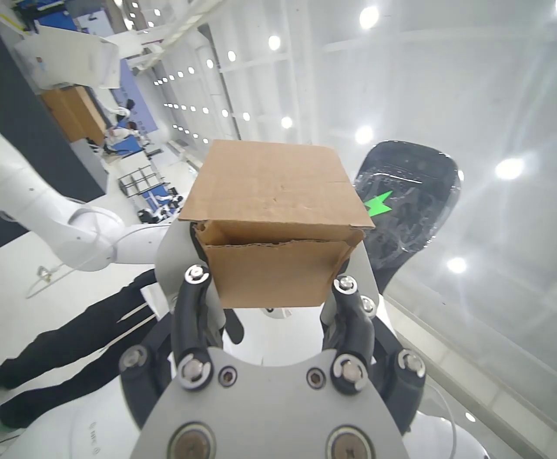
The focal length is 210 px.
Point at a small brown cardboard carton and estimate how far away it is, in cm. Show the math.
Location: (279, 214)
Opposite edges: (196, 223), (363, 229)
Size in pixels = sqrt((363 - 196)^2 + (229 - 223)^2) = 167 px
Actual size: about 7.3 cm
Depth = focal length * actual size / size in pixels = 210 * 7.3 / 167 = 9.2 cm
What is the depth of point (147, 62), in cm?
645.7
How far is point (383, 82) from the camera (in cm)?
528.5
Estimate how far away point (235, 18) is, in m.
6.225
